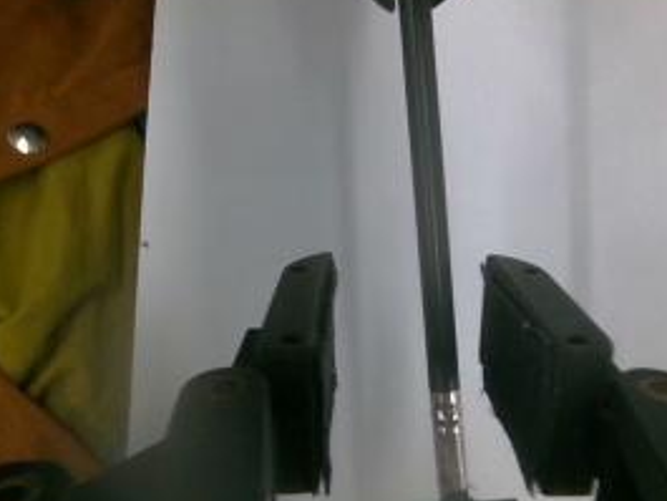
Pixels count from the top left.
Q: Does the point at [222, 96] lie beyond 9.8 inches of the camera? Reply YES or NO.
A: NO
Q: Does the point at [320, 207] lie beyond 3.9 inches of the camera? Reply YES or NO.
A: YES
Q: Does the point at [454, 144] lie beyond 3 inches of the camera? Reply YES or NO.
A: YES
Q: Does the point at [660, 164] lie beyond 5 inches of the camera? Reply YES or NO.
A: YES
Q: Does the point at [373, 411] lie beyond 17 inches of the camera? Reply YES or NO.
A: NO
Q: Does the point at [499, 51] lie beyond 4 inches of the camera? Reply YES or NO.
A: YES
